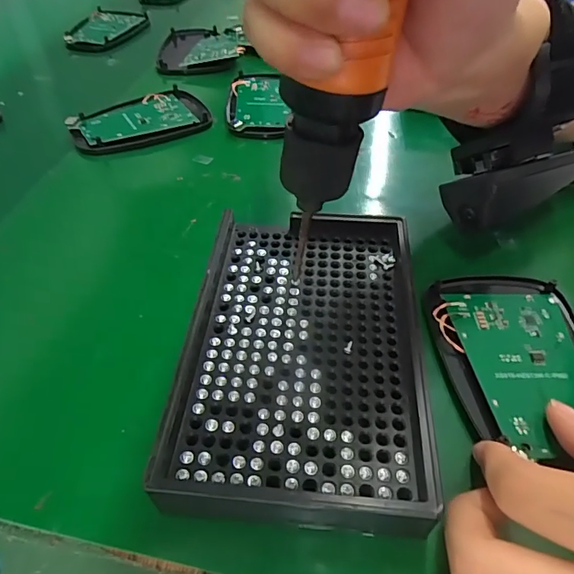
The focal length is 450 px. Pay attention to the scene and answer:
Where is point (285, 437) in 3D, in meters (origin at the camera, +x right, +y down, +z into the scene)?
(-0.001, 0.052, 0.155)

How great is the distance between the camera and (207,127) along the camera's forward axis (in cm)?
32.7

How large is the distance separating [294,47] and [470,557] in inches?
5.64

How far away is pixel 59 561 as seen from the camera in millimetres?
143

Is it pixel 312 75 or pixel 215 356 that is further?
pixel 215 356

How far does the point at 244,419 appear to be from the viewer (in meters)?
0.160

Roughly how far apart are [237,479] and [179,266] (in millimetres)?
127

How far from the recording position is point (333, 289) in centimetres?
20.1

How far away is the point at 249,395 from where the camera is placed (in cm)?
16.6

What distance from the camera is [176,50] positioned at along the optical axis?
1.484 ft

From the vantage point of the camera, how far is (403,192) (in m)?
0.275

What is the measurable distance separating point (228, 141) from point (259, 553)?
262 mm

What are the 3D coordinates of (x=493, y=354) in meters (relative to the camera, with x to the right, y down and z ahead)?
(0.086, 0.028, 0.187)

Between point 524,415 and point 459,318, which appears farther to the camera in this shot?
point 459,318

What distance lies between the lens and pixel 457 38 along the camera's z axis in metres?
0.129

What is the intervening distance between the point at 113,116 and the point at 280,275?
213 millimetres

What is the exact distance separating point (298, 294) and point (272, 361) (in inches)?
1.43

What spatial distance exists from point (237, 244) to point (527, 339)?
139 millimetres

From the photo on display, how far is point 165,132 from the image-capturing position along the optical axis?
31.7cm

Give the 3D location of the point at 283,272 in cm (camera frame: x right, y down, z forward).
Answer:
(-0.2, -0.7, 21.0)

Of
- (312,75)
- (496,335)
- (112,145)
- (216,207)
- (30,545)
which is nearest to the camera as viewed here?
(312,75)

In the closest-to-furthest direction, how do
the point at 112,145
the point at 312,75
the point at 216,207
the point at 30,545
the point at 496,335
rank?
the point at 312,75, the point at 30,545, the point at 496,335, the point at 216,207, the point at 112,145
